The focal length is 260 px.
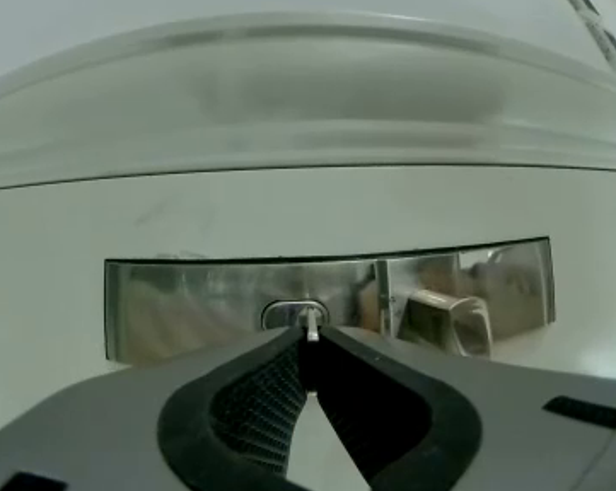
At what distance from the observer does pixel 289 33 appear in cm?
14.0

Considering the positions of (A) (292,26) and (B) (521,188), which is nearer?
(A) (292,26)

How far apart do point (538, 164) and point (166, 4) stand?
343 mm

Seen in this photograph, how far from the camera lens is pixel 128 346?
152 millimetres

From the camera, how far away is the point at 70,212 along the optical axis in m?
0.153

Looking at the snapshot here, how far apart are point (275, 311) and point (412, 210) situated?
10.8 cm

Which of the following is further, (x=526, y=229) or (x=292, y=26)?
(x=526, y=229)

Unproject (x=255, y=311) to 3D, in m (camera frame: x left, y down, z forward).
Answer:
(0.032, 0.040, 0.156)

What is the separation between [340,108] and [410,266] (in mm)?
114

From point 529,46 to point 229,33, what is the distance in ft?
0.864

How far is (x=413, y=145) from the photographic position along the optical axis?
0.163 metres

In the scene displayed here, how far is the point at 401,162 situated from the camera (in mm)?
166

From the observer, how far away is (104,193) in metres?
0.154

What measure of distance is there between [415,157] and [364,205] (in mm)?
52

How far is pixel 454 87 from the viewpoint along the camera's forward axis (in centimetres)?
15.4

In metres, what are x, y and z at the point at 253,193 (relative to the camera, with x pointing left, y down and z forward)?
(0.035, -0.033, 0.159)

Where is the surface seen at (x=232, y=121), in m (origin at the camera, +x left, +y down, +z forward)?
(0.050, -0.081, 0.153)

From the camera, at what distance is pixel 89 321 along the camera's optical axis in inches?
5.95

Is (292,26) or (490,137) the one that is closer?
(292,26)

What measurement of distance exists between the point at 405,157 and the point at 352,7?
0.402ft

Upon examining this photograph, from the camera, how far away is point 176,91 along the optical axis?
14.5 cm
